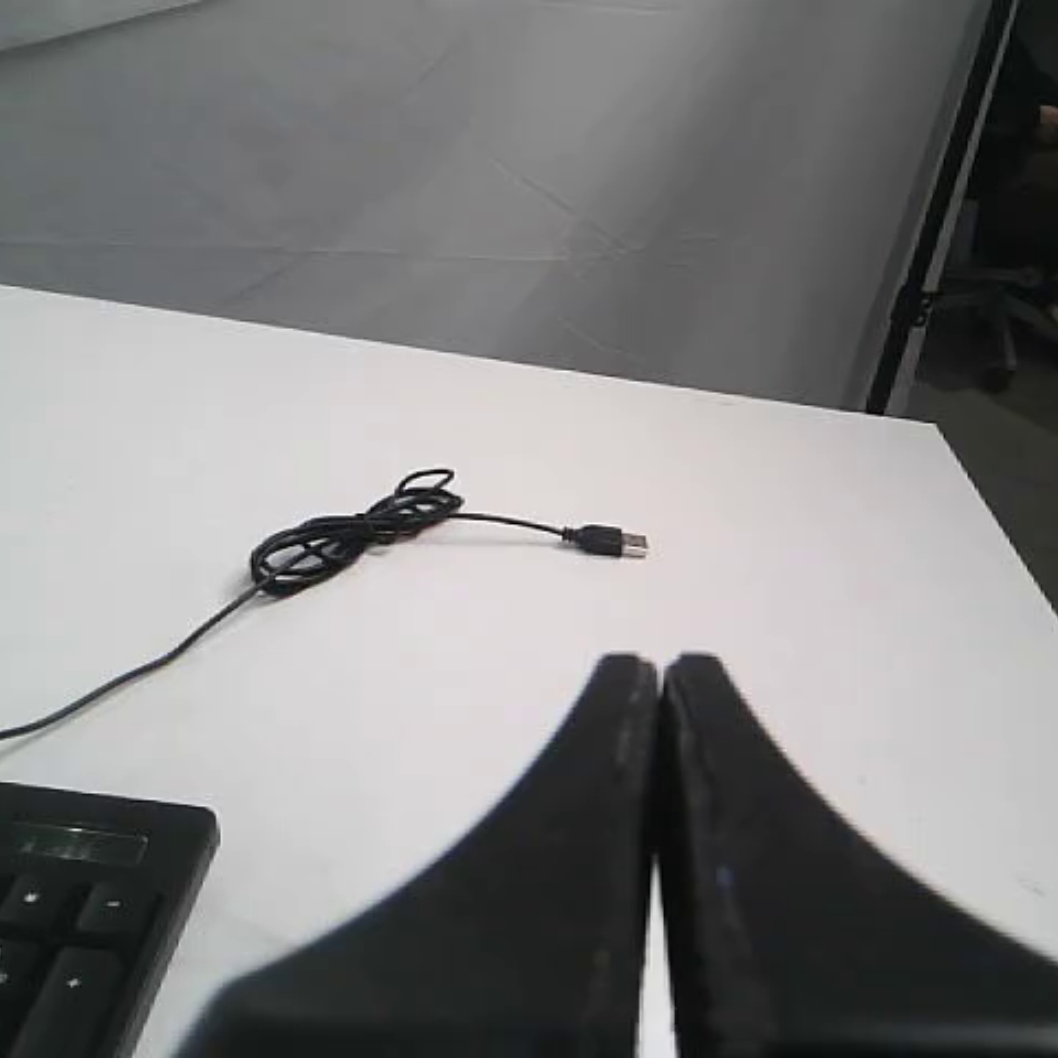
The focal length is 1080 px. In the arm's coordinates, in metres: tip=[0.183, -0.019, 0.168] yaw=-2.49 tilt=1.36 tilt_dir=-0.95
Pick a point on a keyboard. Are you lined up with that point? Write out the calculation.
Keyboard: pixel (51, 926)
Where the gripper would land if lowered vertically: below the picture
Gap right in the picture ≈ -0.110 m
Gap up in the picture ≈ 0.072 m
Picture right, in the arm's axes = (cos(yaw), sin(yaw)) = (cos(-2.49), sin(-2.49)) = (-0.795, -0.606)
Picture up, in the arm's axes = (-sin(yaw), cos(yaw)) = (0.606, -0.795)
Move = gap right * picture right + gap up * picture up = -0.110 * (-0.795, -0.606) + 0.072 * (0.606, -0.795) = (0.131, 0.009) m
Goal = tip + move = (0.183, -0.019) + (0.131, 0.009) = (0.314, -0.010) m
Length of the move = sqrt(0.131^2 + 0.009^2) = 0.131 m
Lined up (within 0.02 m)? 0.131 >= 0.02, so no
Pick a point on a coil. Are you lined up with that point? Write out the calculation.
Coil: pixel (338, 536)
Where the gripper would land if lowered vertically: below the picture
Gap right in the picture ≈ -0.088 m
Gap up in the picture ≈ 0.260 m
Picture right, in the arm's axes = (cos(yaw), sin(yaw)) = (cos(-2.49), sin(-2.49)) = (-0.795, -0.606)
Picture up, in the arm's axes = (-sin(yaw), cos(yaw)) = (0.606, -0.795)
Move = gap right * picture right + gap up * picture up = -0.088 * (-0.795, -0.606) + 0.260 * (0.606, -0.795) = (0.228, -0.153) m
Goal = tip + move = (0.183, -0.019) + (0.228, -0.153) = (0.411, -0.172) m
Length of the move = sqrt(0.228^2 + (-0.153)^2) = 0.275 m
Lined up (within 0.02 m)? 0.275 >= 0.02, so no
